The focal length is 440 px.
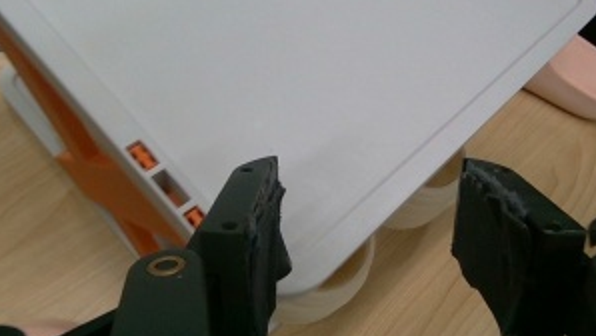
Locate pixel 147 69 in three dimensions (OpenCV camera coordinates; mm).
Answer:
(-49, -32, 147)

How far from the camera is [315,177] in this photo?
14.1 cm

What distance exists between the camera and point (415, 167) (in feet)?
0.487

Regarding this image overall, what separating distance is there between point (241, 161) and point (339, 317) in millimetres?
188

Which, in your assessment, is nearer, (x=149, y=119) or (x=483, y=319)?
(x=149, y=119)

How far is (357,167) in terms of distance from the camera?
0.477ft

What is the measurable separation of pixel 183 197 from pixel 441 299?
0.243 metres

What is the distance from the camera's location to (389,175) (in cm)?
14.6

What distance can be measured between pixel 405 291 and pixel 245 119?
214 millimetres

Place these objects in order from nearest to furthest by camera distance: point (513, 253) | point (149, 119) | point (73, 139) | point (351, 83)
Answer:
point (513, 253), point (149, 119), point (351, 83), point (73, 139)

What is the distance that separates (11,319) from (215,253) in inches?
9.61

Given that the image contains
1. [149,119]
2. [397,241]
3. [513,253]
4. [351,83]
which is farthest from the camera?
[397,241]

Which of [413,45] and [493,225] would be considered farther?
[413,45]

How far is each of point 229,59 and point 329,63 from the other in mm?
37

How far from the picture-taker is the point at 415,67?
172mm

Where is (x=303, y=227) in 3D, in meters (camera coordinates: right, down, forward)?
(0.002, 0.018, 0.132)

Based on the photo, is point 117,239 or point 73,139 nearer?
point 73,139

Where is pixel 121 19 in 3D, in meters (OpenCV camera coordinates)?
(-0.060, -0.051, 0.155)

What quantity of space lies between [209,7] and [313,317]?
0.173 m

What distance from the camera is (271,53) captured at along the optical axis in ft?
0.529

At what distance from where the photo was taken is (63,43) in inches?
5.67

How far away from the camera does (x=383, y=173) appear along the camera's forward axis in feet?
0.479

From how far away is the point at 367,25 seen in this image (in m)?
0.178
